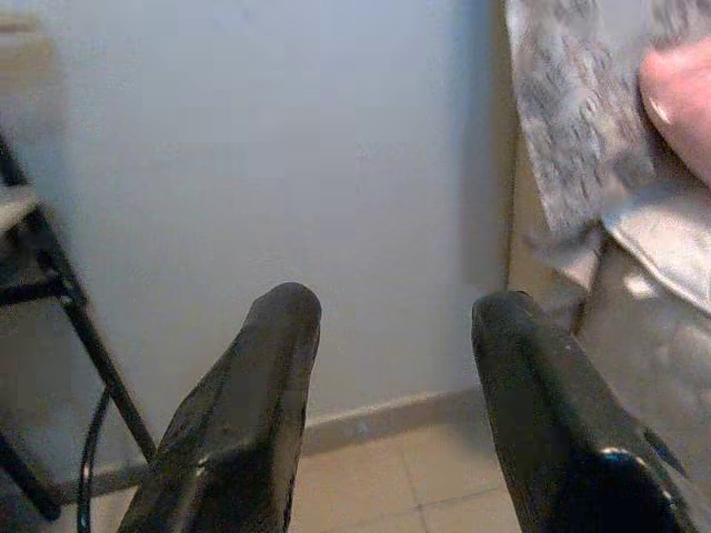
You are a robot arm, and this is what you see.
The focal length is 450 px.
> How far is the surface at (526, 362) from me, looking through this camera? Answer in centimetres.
7.2 cm from the camera.
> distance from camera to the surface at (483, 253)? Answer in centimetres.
81.8 cm from the camera.
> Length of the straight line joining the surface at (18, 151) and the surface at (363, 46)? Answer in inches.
About 18.7 in apart.
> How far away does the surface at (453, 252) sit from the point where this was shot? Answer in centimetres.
Roughly 80.7 cm.
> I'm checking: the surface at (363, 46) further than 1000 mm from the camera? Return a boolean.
false
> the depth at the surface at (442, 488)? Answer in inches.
Approximately 33.5 in.
